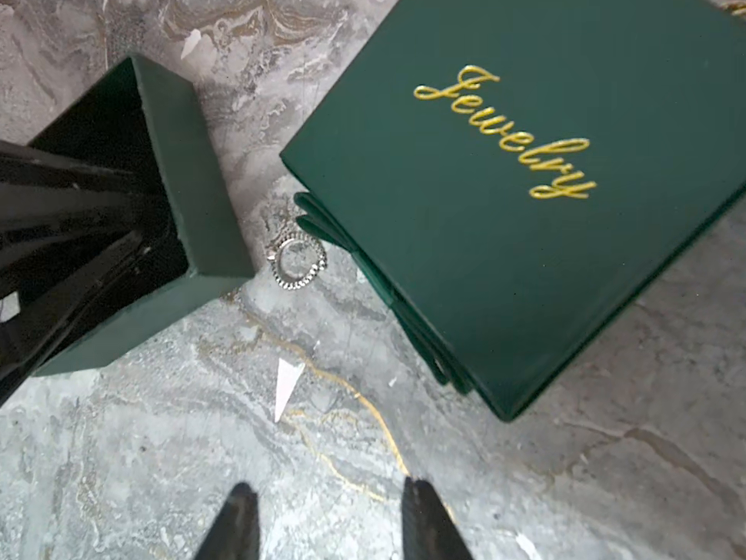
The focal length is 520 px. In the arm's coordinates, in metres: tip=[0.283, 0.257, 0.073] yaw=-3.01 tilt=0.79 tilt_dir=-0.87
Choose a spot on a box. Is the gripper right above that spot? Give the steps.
Box: pixel (557, 110)
Spot straight below the gripper: (439, 443)
Error right in the picture ~ 0.040 m
Error up in the picture ~ 0.074 m
Picture right, in the arm's axes = (cos(yaw), sin(yaw)) = (cos(-3.01), sin(-3.01)) = (-0.991, -0.131)
Picture up, in the arm's axes = (-sin(yaw), cos(yaw)) = (0.131, -0.991)
Move = error right * picture right + error up * picture up = 0.040 * (-0.991, -0.131) + 0.074 * (0.131, -0.991) = (-0.030, -0.079) m
New position = tip + move = (0.283, 0.257) + (-0.030, -0.079) = (0.253, 0.178) m
Distance to move = sqrt((-0.030)**2 + (-0.079)**2) = 0.085 m
Lined up (within 0.02 m)? 0.085 >= 0.02, so no
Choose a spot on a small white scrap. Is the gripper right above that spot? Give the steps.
Small white scrap: pixel (291, 372)
Spot straight below the gripper: (439, 443)
Error right in the picture ~ -0.050 m
Error up in the picture ~ 0.016 m
Picture right, in the arm's axes = (cos(yaw), sin(yaw)) = (cos(-3.01), sin(-3.01)) = (-0.991, -0.131)
Picture up, in the arm's axes = (-sin(yaw), cos(yaw)) = (0.131, -0.991)
Move = error right * picture right + error up * picture up = -0.050 * (-0.991, -0.131) + 0.016 * (0.131, -0.991) = (0.052, -0.009) m
New position = tip + move = (0.283, 0.257) + (0.052, -0.009) = (0.335, 0.248) m
Distance to move = sqrt(0.052**2 + (-0.009)**2) = 0.053 m
Lined up (within 0.02 m)? 0.053 >= 0.02, so no
